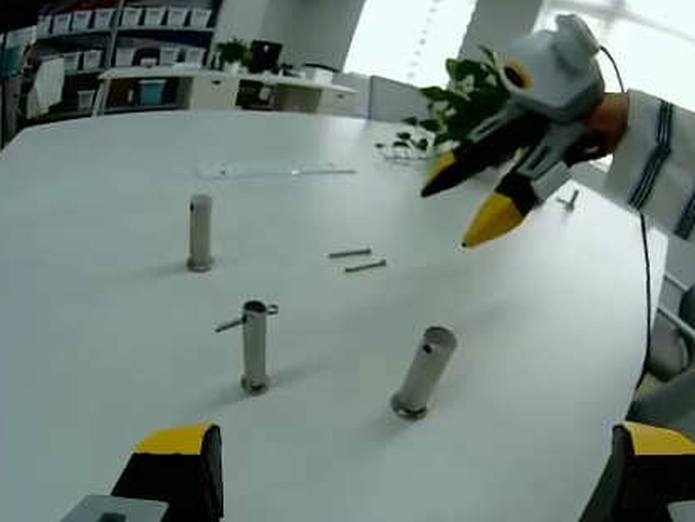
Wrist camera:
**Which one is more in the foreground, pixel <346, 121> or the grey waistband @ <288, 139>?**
Not visible

**Roughly how much farther back than pixel <450, 175> is pixel <355, 64>? (Unit: centimeters)**
347.4

**Compare the depth of the pins @ <425, 371> and pixel <418, 7>; which is closer to the camera?**
pins @ <425, 371>

**Pixel <348, 193> is how far from the camera? (Unit: centimeters)**
54.9

